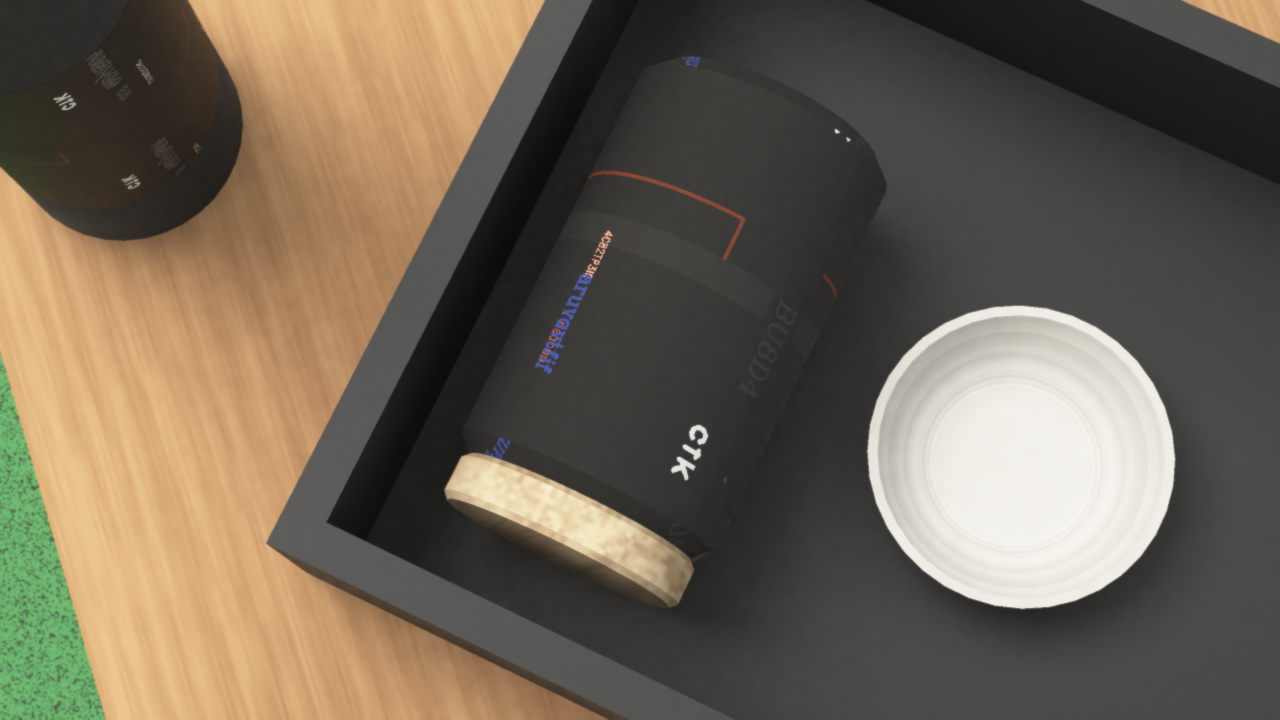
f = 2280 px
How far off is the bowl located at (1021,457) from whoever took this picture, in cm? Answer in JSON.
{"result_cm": 71.5}
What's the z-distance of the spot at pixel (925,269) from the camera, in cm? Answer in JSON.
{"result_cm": 73.1}
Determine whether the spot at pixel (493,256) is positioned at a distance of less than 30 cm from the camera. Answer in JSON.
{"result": false}
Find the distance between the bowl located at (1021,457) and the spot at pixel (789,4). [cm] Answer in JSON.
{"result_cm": 16.7}
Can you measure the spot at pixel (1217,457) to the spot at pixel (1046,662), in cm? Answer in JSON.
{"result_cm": 8.5}
